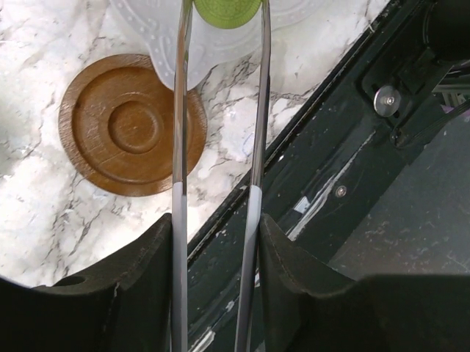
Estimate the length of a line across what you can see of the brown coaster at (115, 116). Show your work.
Physical size ≈ 10.4 cm
Opposite edges: (114, 192), (117, 55)
Size in the image = √((117 - 114)² + (192 - 55)²) = 137 px
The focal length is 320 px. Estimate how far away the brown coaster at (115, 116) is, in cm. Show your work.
Depth = focal length · physical size / size in the image = 320 · 10.4 / 137 = 24.3 cm
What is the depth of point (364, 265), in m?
0.358
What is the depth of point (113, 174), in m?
0.249
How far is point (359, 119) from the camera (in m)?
0.308
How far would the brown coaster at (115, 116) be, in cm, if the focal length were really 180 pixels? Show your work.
Depth = focal length · physical size / size in the image = 180 · 10.4 / 137 = 13.7 cm
